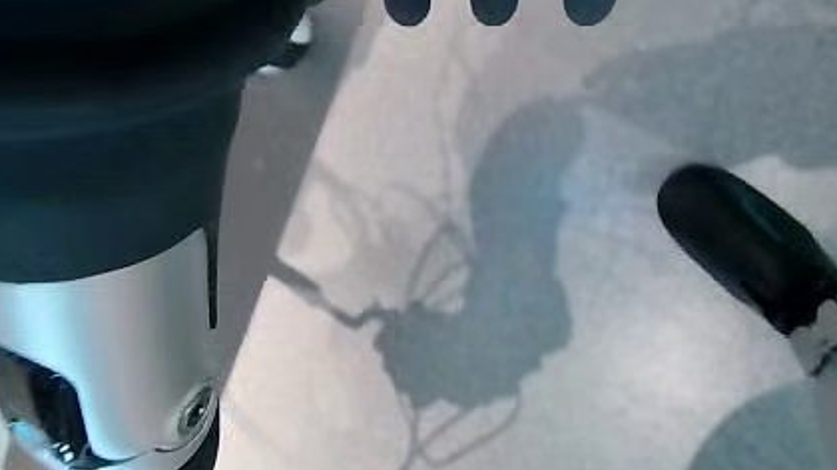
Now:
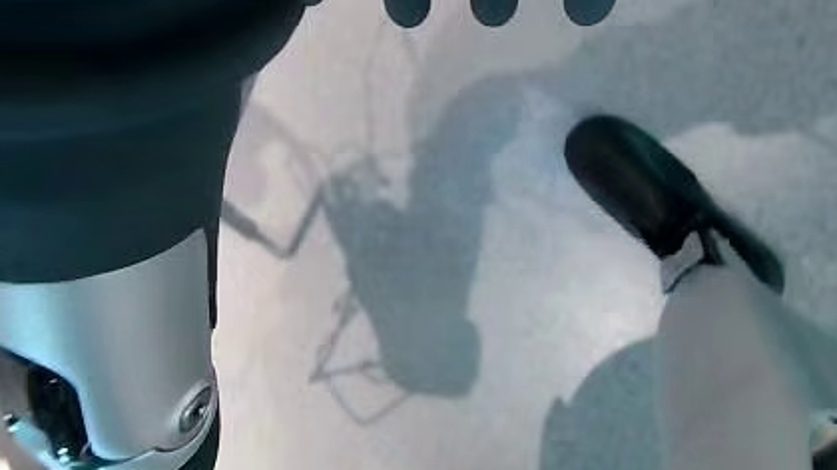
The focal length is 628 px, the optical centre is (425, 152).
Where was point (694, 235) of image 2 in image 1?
[831, 305]
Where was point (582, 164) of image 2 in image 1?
[679, 221]
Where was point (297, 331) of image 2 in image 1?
[365, 404]
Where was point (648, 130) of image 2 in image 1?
[750, 181]
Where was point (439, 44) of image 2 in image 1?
[509, 95]
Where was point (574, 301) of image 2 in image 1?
[675, 374]
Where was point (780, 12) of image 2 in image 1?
out of view
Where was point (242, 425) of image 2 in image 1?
out of view
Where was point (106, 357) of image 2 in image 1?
on the gripper
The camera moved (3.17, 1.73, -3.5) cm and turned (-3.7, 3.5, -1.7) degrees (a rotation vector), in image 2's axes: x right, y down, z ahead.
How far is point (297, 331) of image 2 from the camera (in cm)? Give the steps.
In image 1: (365, 404)
Lens distortion: small
Corrected for the turn = (365, 404) rotated by (3.7, -3.5, 1.7) degrees = (321, 357)
Disparity in y = 357 - 331 = 26 px
Pixels from centre = 357 - 152 = 205 px
Depth = (focal length * move down - pixels from centre * move ahead) / disparity = (628 * 1.73 - 205 * (-3.5)) / 26 = (1086.44 - (-717.5)) / 26 = 1803.94 / 26 = 69.4 cm
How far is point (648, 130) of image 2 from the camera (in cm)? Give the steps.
In image 1: (750, 181)
Lens distortion: small
Corrected for the turn = (750, 181) rotated by (3.7, -3.5, 1.7) degrees = (702, 149)
Disparity in x = 702 - 648 = 54 px
Pixels from centre = 702 - 425 = 277 px
Depth = (focal length * move right - pixels from centre * move ahead) / disparity = (628 * 3.17 - 277 * (-3.5)) / 54 = (1990.76 - (-969.5)) / 54 = 2960.26 / 54 = 54.8 cm
